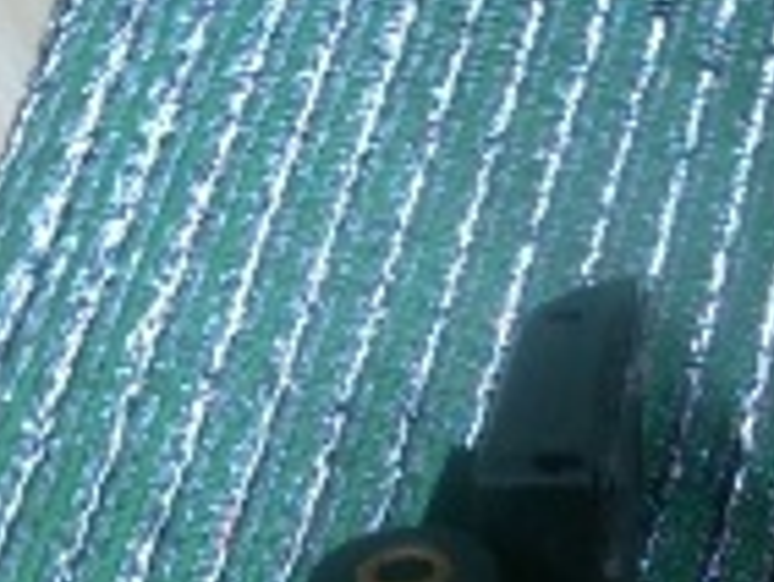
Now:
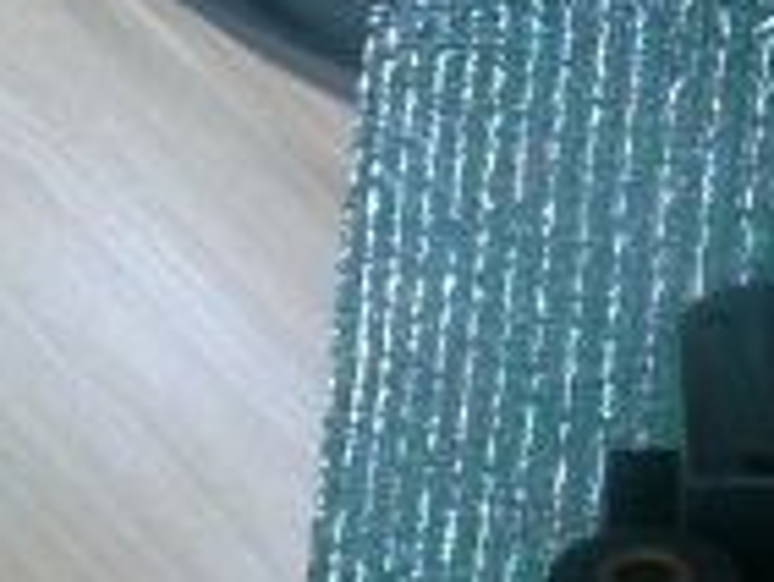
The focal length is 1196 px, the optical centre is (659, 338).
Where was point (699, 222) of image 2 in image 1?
moved
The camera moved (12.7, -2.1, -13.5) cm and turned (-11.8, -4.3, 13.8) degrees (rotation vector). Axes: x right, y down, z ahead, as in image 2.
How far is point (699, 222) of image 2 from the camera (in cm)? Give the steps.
Match in image 1: it moved, so can't triangulate
Depth: about 13.9 cm
